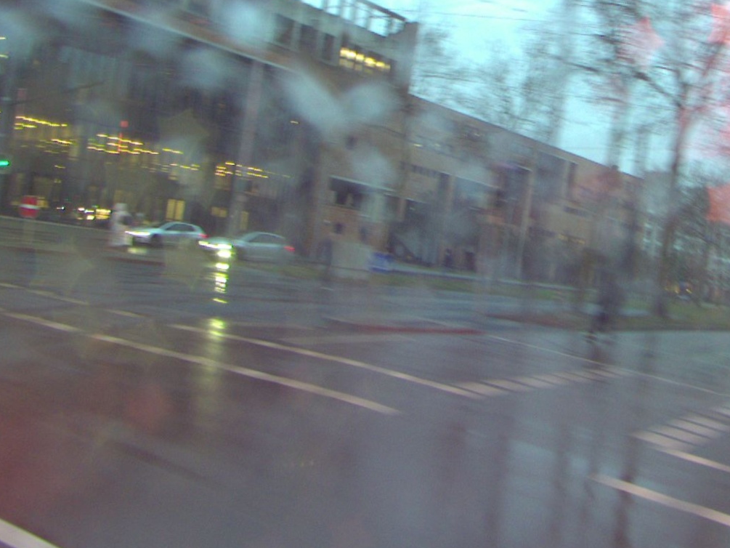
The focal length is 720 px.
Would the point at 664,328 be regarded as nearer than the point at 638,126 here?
Yes

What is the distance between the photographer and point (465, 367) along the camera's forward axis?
33.9 feet

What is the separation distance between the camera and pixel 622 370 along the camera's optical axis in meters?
12.7

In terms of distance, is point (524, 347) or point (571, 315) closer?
point (524, 347)

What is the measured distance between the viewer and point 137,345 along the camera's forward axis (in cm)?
882

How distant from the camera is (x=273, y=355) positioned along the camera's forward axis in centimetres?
922

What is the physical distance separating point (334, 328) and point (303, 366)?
1.04m

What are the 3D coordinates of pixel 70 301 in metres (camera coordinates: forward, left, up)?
(12.00, 4.60, -0.40)

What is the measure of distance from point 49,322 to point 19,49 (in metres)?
30.1

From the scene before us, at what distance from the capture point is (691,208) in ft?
207

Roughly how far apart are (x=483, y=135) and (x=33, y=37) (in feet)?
83.2

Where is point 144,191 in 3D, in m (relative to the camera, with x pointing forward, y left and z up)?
(44.40, 12.95, 4.78)

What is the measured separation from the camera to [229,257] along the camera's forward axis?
2468 cm

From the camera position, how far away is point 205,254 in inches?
961

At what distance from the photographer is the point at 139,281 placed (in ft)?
55.9

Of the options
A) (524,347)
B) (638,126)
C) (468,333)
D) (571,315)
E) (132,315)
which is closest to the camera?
(132,315)

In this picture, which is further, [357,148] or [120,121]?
[357,148]

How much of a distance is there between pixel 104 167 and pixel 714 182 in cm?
5637

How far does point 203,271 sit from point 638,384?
651 inches

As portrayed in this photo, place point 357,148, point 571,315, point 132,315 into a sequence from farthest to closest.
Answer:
point 357,148, point 571,315, point 132,315

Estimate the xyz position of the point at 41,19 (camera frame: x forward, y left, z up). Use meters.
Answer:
(41.59, 17.65, 13.53)

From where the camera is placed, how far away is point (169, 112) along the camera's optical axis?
4469 cm

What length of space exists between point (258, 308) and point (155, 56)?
33.6 metres
